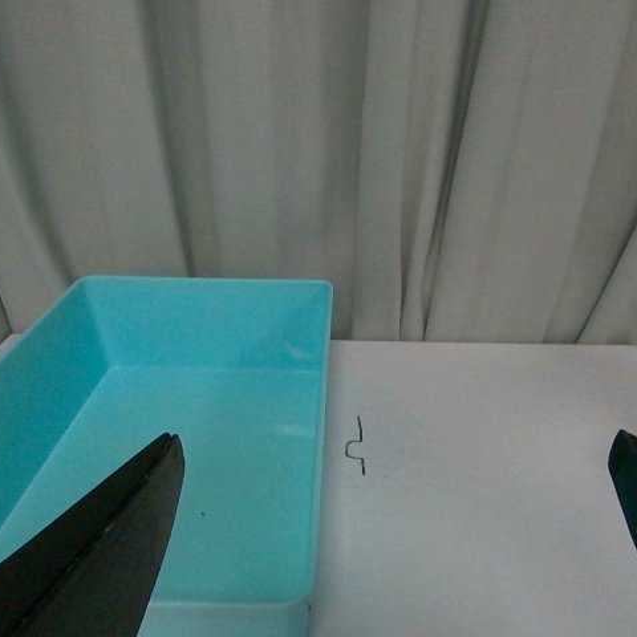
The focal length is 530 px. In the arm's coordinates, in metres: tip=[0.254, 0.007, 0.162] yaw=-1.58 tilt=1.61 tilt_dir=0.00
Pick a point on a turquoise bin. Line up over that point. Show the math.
Turquoise bin: pixel (130, 438)
Where the gripper would land: below the picture
Offset right in the picture: about -0.186 m
Offset up in the picture: about 0.283 m
Picture right, in the arm's axes = (cos(yaw), sin(yaw)) = (cos(-1.58), sin(-1.58)) = (-0.009, -1.000)
Picture up, in the arm's axes = (-sin(yaw), cos(yaw)) = (1.000, -0.009)
Move = offset right * picture right + offset up * picture up = -0.186 * (-0.009, -1.000) + 0.283 * (1.000, -0.009) = (0.285, 0.183) m
Target = tip + move = (0.254, 0.007) + (0.285, 0.183) = (0.539, 0.190) m
Length of the move = sqrt(0.285^2 + 0.183^2) = 0.339 m
Lined up before the move (within 0.02 m)? 0.339 >= 0.02, so no
